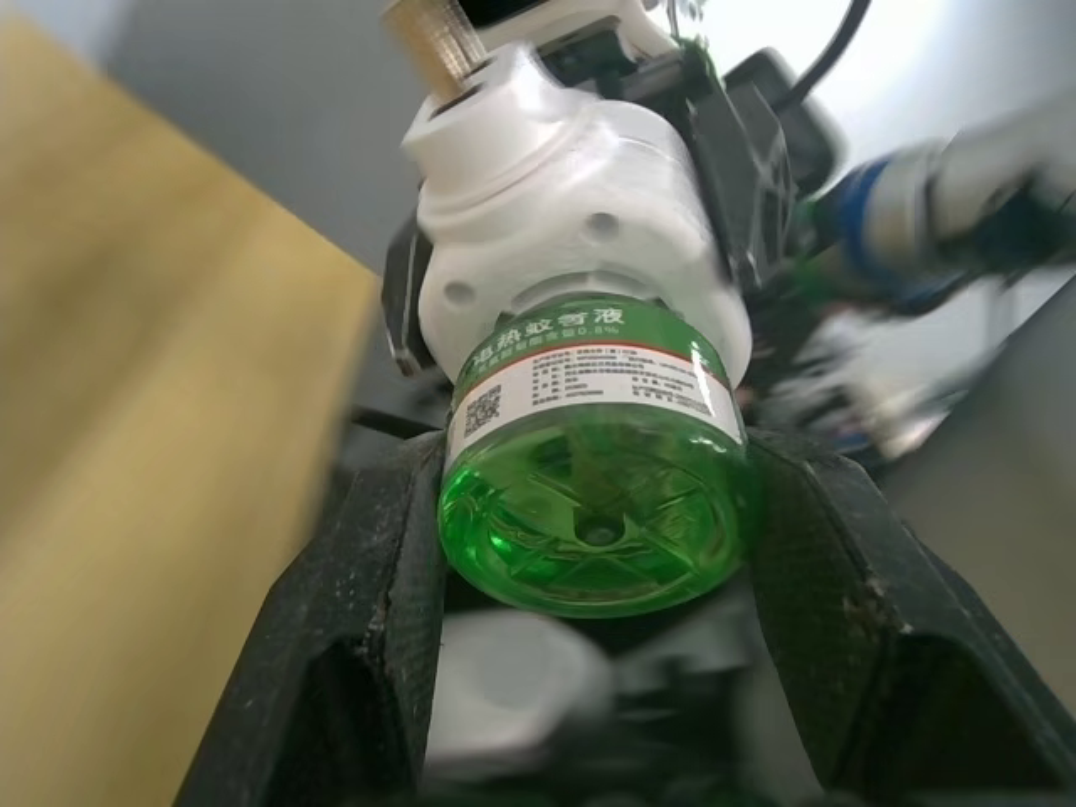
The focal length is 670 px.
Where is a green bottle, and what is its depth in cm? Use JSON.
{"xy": [592, 488], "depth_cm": 8.3}
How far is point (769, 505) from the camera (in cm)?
8.2
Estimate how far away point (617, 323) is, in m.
0.09
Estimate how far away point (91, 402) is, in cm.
29.6
